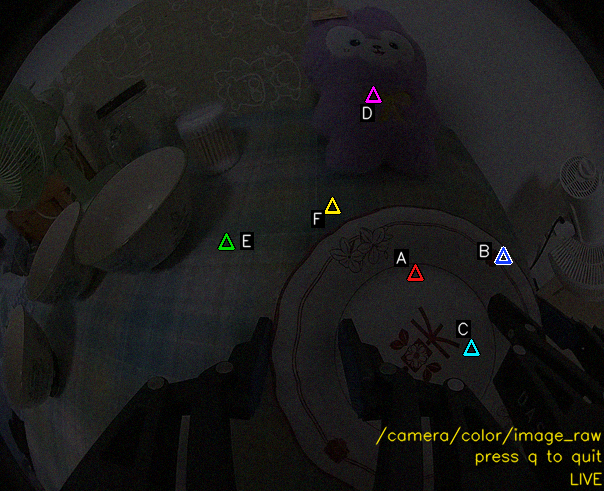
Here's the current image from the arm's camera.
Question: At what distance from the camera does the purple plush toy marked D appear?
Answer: roughly 0.156 m

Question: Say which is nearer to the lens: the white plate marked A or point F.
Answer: the white plate marked A

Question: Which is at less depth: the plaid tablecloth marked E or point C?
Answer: point C

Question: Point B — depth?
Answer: roughly 0.118 m

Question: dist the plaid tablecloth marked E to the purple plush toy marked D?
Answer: roughly 0.183 m

